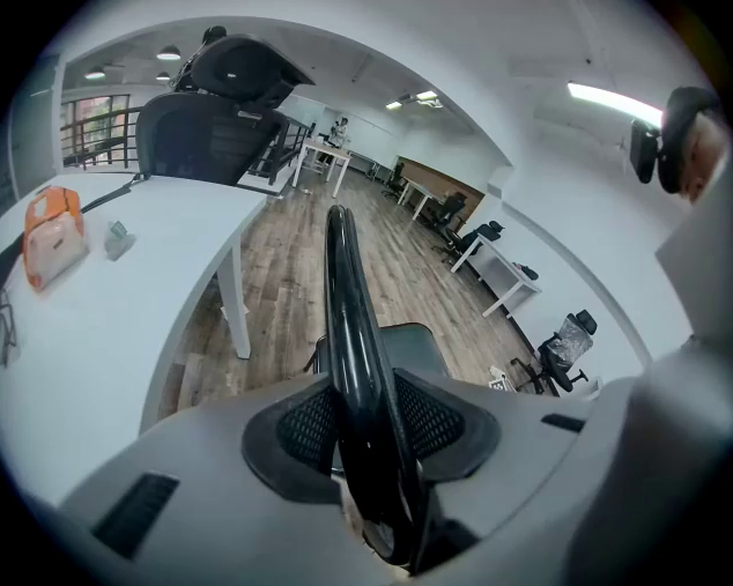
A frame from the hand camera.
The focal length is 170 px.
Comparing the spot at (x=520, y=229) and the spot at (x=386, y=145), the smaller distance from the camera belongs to the spot at (x=520, y=229).
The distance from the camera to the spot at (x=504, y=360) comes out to 1.64 m.
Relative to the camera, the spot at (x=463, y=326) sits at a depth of 1.74 m.
